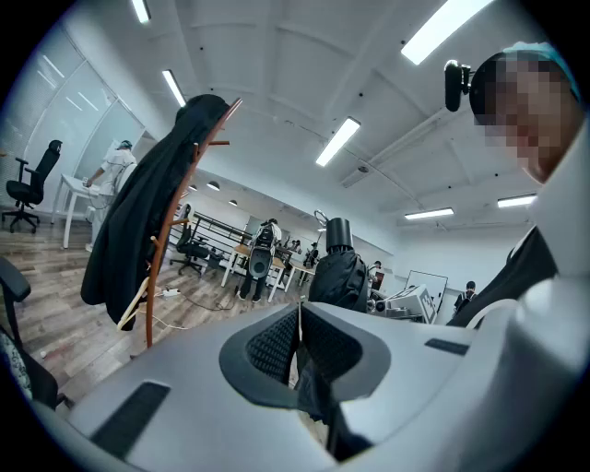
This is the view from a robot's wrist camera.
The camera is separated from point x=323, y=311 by 3.4 in.
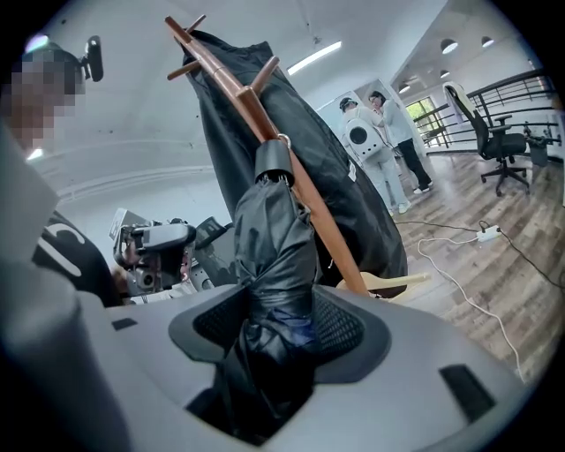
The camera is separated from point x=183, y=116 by 84.4 in.
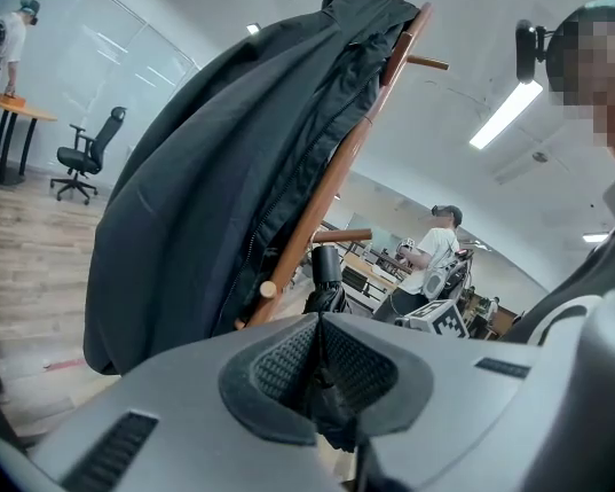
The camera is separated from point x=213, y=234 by 6.9 in.
